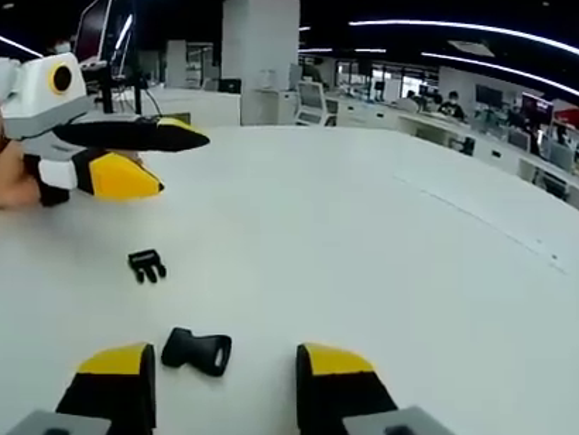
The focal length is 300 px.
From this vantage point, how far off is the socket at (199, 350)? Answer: Approximately 0.125 metres.
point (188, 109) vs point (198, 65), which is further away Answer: Point (198, 65).
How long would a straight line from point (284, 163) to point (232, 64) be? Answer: Approximately 4.993 metres.
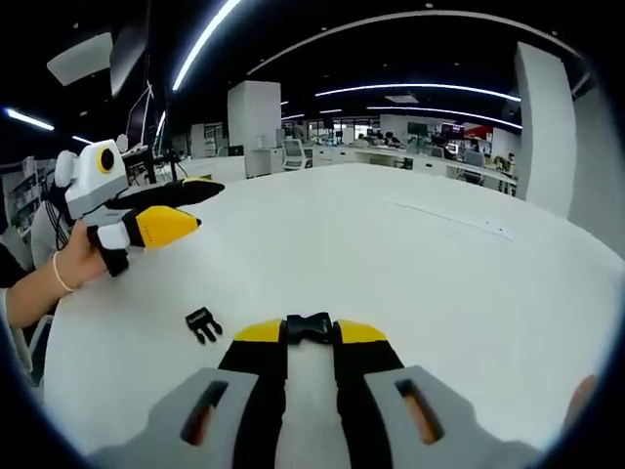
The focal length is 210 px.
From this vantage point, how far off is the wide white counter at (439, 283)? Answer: Approximately 0.161 metres.
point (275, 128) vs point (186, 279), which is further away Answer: Point (275, 128).
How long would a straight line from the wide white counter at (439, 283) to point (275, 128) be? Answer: Approximately 5.135 metres.
